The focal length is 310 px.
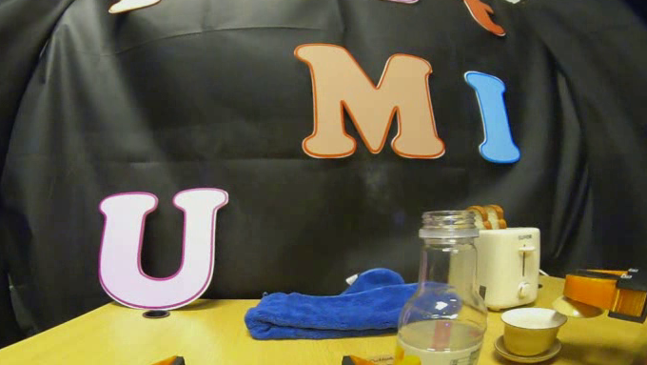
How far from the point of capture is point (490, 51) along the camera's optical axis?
888 millimetres

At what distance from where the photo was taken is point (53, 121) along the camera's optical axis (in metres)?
0.581

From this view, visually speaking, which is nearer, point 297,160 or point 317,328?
point 317,328

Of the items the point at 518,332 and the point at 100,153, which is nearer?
the point at 518,332

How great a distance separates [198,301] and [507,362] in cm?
67.9

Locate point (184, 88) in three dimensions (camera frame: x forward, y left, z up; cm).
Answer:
(70.7, 34.7, 29.4)

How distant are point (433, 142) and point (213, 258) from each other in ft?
2.145

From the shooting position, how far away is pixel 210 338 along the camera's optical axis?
40.9 centimetres

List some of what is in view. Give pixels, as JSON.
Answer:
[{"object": "clear water bottle", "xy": [441, 303]}, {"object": "teacup", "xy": [532, 330]}, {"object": "lid", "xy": [570, 308]}]

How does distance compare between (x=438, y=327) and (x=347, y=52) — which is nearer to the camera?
(x=438, y=327)

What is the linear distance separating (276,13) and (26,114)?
0.788 meters

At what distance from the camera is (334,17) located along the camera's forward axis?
0.790m

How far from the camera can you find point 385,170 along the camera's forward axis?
2.496 ft

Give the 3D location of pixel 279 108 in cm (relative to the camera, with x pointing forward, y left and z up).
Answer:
(72.7, 10.2, 20.9)

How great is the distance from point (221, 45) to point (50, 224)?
0.703 meters

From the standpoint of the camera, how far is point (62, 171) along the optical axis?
583 mm

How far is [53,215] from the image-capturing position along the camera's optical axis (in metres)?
0.549

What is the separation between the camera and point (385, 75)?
0.763 m
